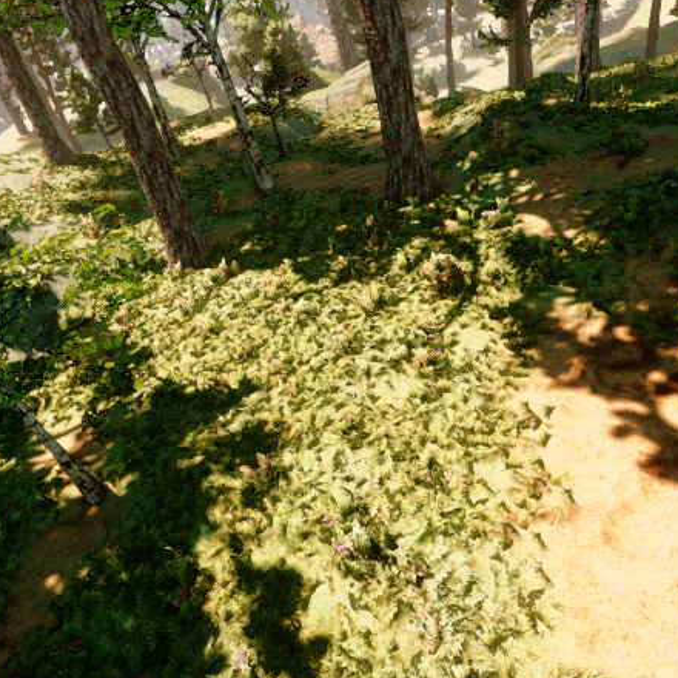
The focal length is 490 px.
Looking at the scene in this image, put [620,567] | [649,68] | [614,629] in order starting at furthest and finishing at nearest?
[649,68] > [620,567] > [614,629]

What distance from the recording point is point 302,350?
963 cm

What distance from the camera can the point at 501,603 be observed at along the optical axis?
218 inches

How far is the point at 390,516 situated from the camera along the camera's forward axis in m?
6.55

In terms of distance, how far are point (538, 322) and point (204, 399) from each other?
19.4 ft

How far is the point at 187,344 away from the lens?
10.6m

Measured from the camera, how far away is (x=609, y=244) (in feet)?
31.4

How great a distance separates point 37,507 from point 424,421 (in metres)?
6.24

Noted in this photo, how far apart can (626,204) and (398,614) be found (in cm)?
880

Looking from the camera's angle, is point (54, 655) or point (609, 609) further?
point (54, 655)

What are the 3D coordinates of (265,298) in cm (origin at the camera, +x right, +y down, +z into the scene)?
(-175, -98, 1127)

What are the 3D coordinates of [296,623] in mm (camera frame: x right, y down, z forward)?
(-516, 3124, 5733)

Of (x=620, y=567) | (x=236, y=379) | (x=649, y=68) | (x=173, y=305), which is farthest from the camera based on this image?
(x=649, y=68)

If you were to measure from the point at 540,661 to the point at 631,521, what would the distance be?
182cm

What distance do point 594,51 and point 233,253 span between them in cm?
2541

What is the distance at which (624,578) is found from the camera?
18.0 ft

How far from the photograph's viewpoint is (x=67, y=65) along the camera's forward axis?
39.2 m

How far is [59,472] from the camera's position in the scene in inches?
325

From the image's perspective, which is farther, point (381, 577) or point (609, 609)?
point (381, 577)

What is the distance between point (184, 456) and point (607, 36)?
85.3 metres

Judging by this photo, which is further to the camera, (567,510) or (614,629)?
(567,510)

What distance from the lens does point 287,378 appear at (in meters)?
9.01

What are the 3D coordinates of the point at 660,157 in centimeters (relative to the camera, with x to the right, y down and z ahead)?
(682, -396, 1129)
